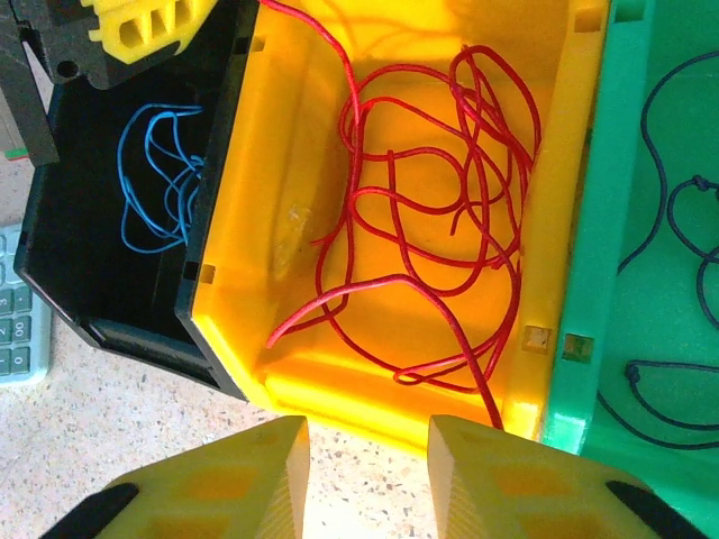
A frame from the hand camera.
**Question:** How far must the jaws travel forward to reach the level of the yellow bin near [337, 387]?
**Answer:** Approx. 6.8 centimetres.

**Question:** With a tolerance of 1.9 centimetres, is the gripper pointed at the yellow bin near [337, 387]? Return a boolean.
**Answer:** False

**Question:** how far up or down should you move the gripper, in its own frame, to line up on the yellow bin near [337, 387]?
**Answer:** 4.5 centimetres down.

